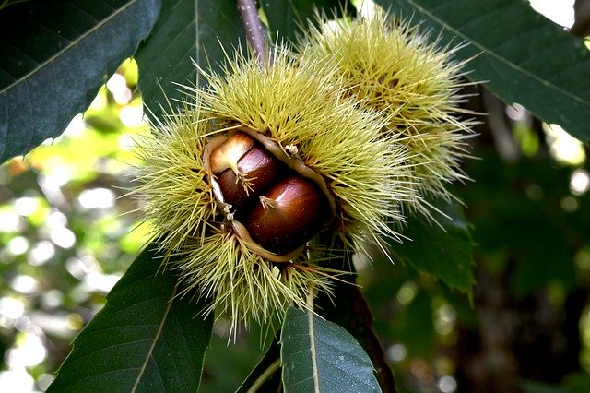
which is nearer, the brown chestnut located at [288, 215] or the green leaf located at [441, 247]
the brown chestnut
Edge to edge, how wide is the brown chestnut located at [288, 215]?
2.6cm
Determine whether the spiky green husk located at [301, 135] is wider than 20cm.
nope
